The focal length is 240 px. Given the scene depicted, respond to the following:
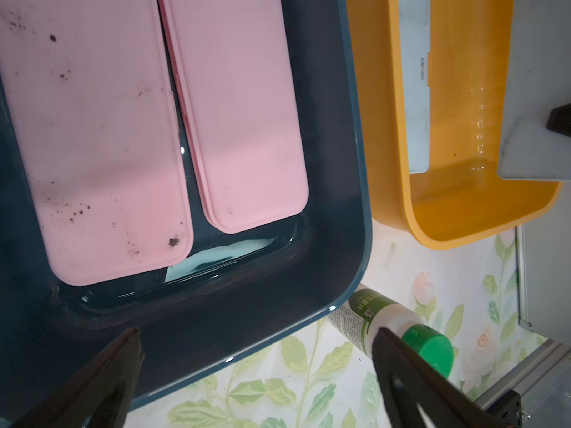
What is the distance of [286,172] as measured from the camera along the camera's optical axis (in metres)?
0.199

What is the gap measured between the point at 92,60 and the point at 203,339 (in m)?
0.182

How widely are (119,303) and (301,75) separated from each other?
0.231 m

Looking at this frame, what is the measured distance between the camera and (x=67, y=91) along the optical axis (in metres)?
0.128

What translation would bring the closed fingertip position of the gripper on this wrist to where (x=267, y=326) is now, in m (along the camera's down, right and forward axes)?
(0.025, -0.003, 0.071)

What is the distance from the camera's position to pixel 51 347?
0.467 ft

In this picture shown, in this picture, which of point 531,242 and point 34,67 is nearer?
point 34,67

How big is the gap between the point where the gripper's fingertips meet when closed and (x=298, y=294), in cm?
10.0

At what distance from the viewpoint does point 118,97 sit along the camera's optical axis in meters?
0.140

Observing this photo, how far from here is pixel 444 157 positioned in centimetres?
31.7

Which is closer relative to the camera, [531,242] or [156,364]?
[156,364]

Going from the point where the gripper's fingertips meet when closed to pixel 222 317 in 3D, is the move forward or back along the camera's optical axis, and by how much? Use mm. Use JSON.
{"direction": "forward", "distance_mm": 84}

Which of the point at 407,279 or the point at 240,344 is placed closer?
the point at 240,344

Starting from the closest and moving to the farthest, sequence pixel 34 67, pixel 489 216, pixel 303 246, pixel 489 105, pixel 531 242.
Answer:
pixel 34 67
pixel 303 246
pixel 489 216
pixel 489 105
pixel 531 242

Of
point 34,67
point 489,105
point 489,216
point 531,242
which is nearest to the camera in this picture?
point 34,67

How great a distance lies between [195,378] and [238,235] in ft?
0.347

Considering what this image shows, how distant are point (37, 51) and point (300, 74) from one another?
17.7cm

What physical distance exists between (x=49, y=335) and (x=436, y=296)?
0.404 m

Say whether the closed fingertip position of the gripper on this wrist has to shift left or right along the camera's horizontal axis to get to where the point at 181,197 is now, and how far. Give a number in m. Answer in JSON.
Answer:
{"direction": "left", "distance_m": 0.064}

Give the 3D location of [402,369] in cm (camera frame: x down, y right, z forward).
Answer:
(4.8, 3.8, 8.6)

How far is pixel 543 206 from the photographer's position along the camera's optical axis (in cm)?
29.1

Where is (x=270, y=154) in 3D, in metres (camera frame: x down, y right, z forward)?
(-0.045, -0.013, 0.191)

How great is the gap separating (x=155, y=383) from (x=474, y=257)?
409 mm

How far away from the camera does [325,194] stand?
8.43 inches

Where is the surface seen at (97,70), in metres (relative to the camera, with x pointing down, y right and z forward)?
(-0.083, -0.116, 0.134)

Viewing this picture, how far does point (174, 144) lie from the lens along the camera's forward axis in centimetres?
15.8

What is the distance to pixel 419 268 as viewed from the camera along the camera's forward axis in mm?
321
